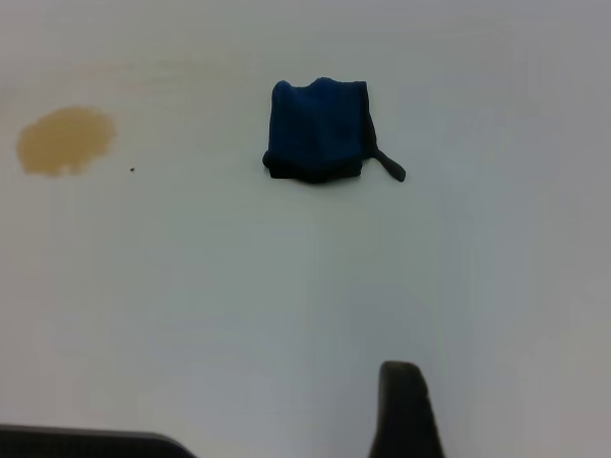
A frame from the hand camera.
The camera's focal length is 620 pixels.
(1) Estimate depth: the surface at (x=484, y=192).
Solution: Approx. 58.3 cm.
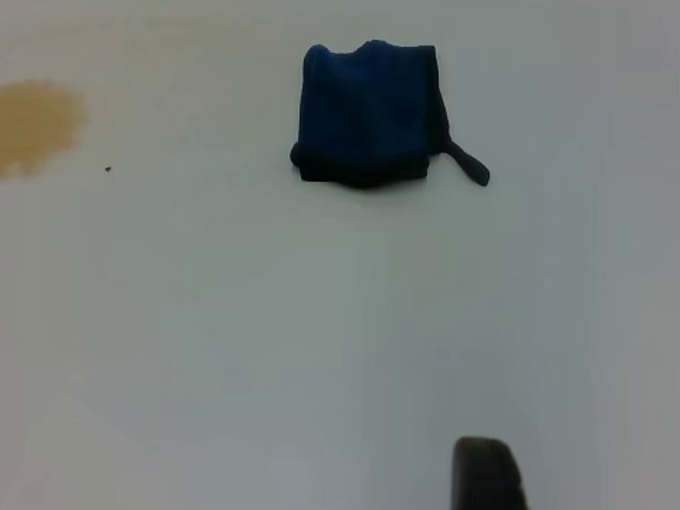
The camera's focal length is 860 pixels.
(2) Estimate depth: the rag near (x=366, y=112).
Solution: Approx. 58.6 cm.
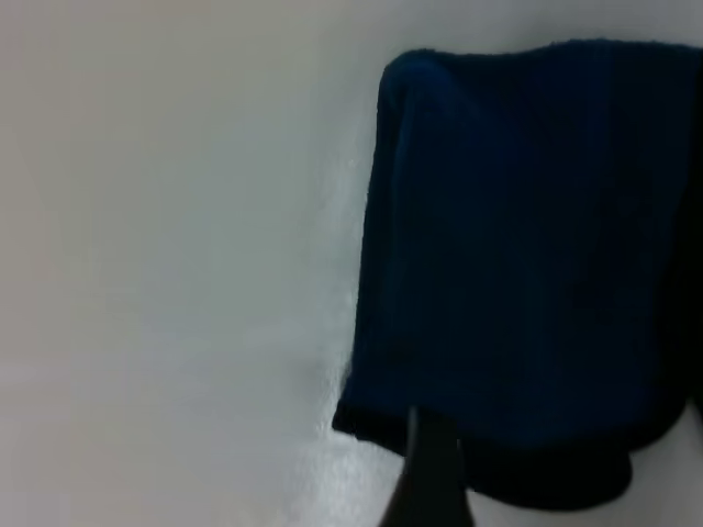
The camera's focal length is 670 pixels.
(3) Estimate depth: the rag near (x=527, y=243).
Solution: Approx. 19.9 cm.
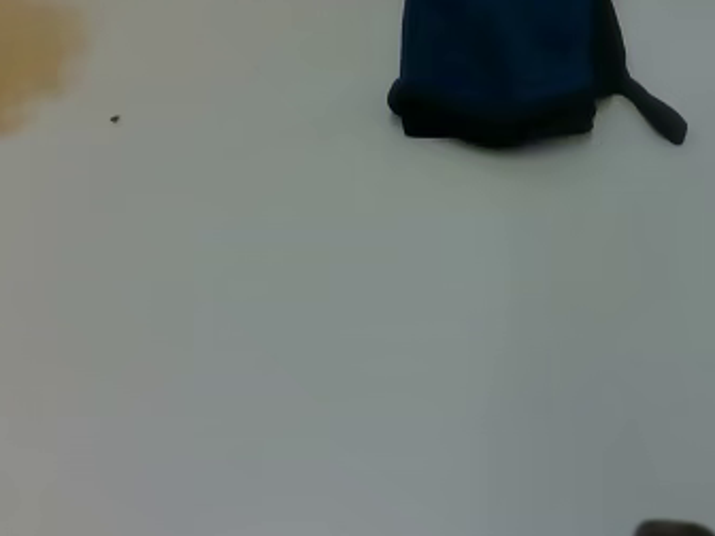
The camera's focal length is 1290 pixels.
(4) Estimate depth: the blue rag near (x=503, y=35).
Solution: Approx. 58.1 cm.
